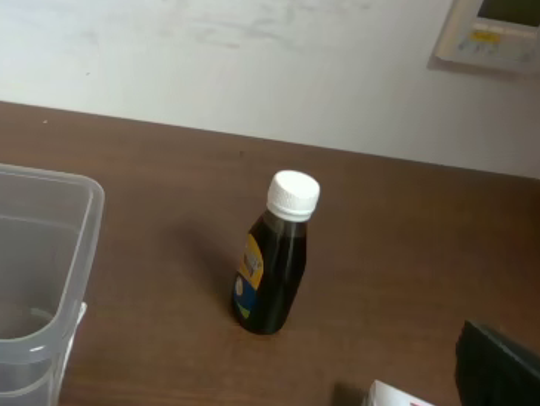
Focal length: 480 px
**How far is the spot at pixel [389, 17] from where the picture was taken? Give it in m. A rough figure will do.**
0.61 m

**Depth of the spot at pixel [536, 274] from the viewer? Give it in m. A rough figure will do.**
0.53 m

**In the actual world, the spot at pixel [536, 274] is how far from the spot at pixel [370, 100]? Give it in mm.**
280 mm

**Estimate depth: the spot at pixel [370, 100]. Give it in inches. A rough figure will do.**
26 in

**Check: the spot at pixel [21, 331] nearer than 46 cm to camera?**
yes

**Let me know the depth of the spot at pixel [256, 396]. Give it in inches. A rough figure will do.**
12 in

